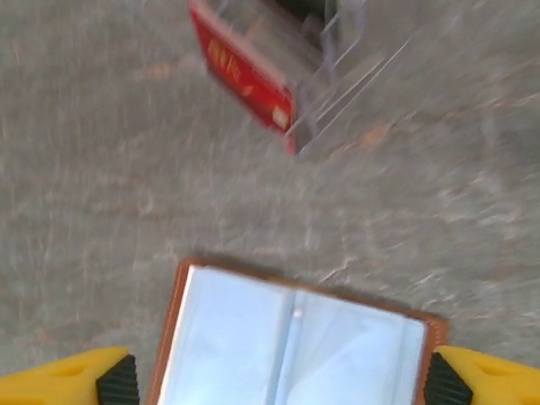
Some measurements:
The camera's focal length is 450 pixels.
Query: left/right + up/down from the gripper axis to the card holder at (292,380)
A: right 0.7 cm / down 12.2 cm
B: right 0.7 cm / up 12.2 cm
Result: A
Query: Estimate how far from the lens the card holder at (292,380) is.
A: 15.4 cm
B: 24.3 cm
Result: B
